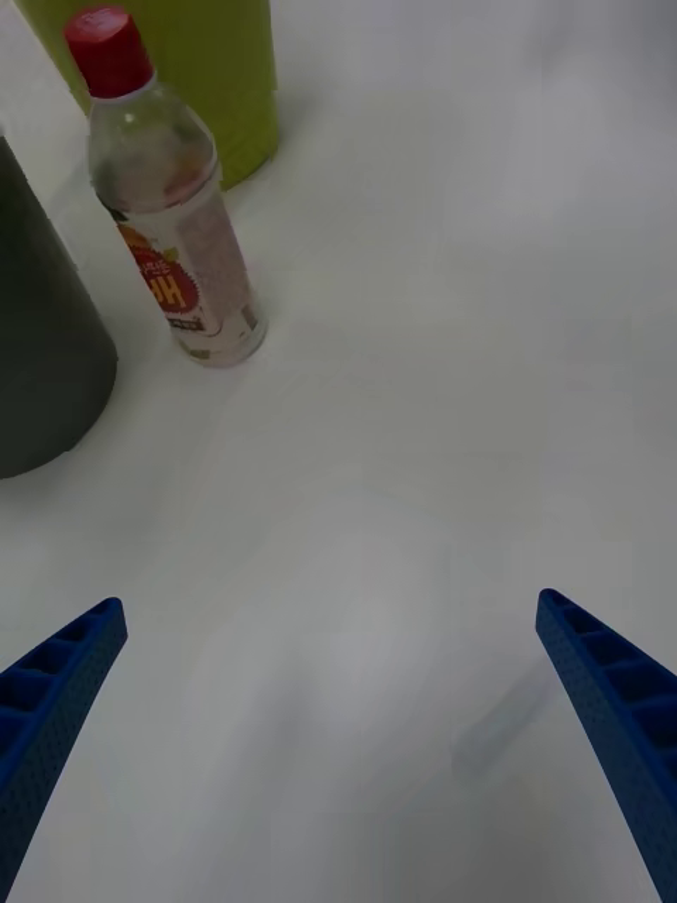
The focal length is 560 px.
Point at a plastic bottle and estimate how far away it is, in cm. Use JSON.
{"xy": [169, 205], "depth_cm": 28.1}
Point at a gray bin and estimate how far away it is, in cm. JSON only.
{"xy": [40, 346], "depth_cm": 32.0}
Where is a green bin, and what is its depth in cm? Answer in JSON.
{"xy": [198, 71], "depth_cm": 39.1}
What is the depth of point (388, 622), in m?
0.32
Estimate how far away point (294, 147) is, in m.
0.50
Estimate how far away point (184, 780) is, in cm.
29.8
